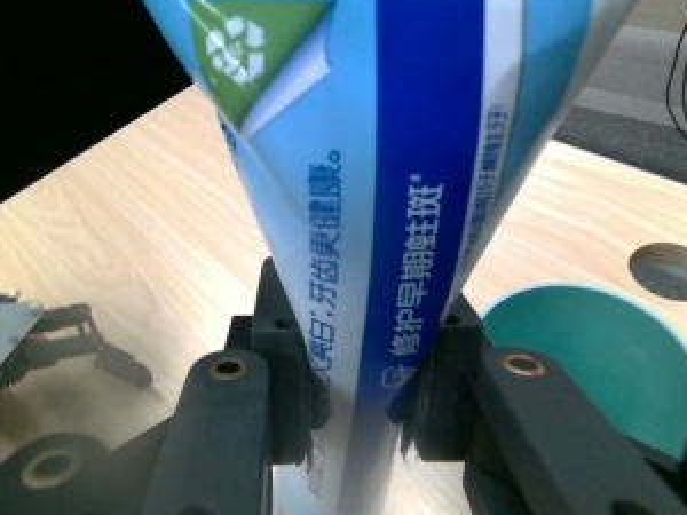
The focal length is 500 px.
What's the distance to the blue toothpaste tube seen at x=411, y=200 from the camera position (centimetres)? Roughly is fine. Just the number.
5
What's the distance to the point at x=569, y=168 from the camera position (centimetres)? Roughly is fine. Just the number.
43
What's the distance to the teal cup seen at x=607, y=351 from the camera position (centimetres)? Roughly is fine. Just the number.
24
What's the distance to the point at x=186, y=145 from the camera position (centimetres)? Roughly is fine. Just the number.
54
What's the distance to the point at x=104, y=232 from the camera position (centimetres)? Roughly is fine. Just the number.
47
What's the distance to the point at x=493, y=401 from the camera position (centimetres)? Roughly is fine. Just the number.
7
